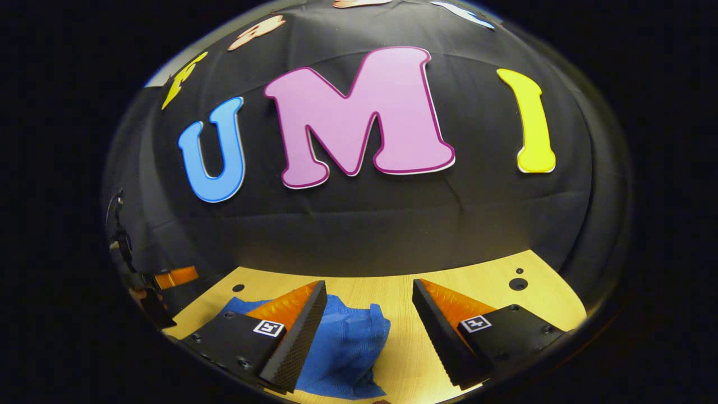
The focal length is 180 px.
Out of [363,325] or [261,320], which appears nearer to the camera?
[261,320]

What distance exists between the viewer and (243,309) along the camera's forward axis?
1.165ft

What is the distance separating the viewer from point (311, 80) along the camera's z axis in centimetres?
27.1

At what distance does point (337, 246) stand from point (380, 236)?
0.11 metres

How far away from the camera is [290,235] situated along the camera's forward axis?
437 mm

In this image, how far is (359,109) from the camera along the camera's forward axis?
11.37 inches

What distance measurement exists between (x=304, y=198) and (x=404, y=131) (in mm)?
259

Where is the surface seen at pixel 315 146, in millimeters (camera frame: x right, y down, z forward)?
(-89, -134, 331)

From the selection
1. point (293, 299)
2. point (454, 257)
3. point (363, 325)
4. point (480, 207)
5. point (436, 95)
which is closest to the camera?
point (293, 299)

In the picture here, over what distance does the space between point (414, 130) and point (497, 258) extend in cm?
45.8

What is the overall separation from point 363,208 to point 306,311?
29.5 centimetres

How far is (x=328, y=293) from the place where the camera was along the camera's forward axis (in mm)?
428

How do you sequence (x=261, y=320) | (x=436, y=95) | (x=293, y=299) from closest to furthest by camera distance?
(x=261, y=320) → (x=293, y=299) → (x=436, y=95)

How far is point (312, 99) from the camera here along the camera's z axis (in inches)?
11.37

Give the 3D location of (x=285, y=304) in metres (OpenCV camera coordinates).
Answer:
(-0.051, 0.076, 0.098)

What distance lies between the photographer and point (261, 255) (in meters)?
0.50

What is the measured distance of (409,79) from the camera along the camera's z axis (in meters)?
0.25

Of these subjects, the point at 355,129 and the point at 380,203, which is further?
the point at 380,203

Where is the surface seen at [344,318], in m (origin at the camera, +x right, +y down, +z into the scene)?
(-0.036, 0.277, 0.318)

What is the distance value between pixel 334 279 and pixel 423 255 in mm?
267

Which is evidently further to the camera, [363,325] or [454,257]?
[454,257]

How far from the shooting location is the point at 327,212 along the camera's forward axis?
39.1 centimetres

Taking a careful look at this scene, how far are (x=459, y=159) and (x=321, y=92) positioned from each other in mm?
307
